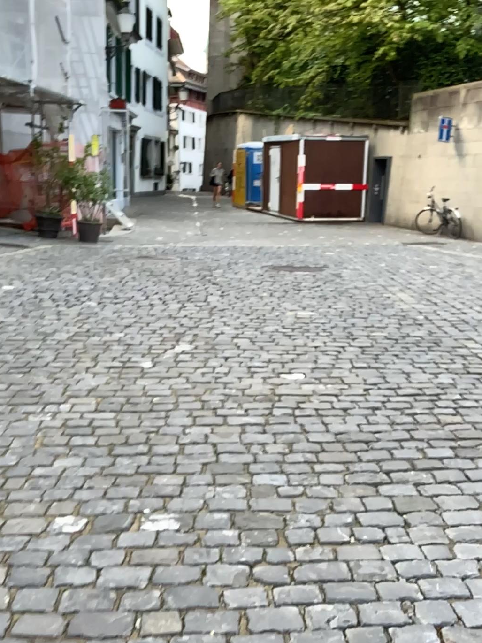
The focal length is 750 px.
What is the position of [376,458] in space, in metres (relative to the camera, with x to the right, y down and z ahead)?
(0.62, 0.63, 3.41)

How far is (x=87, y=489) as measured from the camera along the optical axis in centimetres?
313

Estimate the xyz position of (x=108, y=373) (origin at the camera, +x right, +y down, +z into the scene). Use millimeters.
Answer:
(-841, 335, 4808)

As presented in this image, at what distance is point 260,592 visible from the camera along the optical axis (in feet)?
7.75

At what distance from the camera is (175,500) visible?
3021 mm

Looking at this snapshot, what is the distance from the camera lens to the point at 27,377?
188 inches

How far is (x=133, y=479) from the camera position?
3.23 m

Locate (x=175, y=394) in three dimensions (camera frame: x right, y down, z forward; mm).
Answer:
(-380, 430, 4389)

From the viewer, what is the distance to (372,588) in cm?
236

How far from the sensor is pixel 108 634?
217 centimetres

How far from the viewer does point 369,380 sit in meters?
4.60

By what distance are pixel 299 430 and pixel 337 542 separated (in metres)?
1.16

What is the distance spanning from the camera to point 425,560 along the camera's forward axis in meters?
2.52
